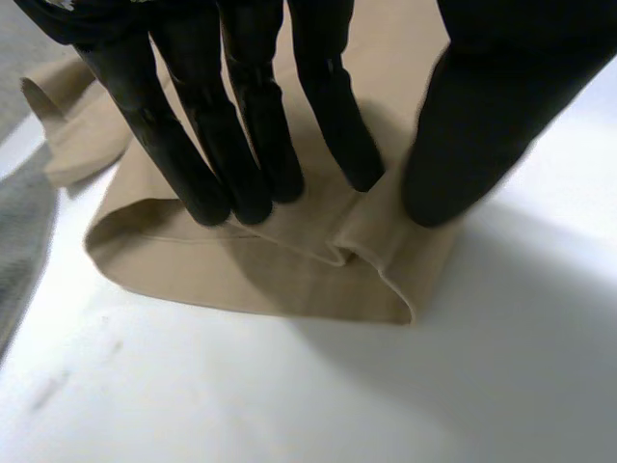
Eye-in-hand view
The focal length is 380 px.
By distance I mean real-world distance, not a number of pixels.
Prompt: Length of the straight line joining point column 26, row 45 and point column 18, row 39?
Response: 0.4 inches

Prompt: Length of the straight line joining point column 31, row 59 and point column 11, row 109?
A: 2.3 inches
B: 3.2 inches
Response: B: 3.2 inches

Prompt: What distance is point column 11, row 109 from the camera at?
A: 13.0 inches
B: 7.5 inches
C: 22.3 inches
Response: C: 22.3 inches

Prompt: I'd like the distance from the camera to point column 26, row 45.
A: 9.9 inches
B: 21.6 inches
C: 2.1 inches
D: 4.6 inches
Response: B: 21.6 inches

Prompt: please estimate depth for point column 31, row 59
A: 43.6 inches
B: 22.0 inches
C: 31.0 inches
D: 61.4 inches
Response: B: 22.0 inches

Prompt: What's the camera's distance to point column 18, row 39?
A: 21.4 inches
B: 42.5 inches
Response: A: 21.4 inches

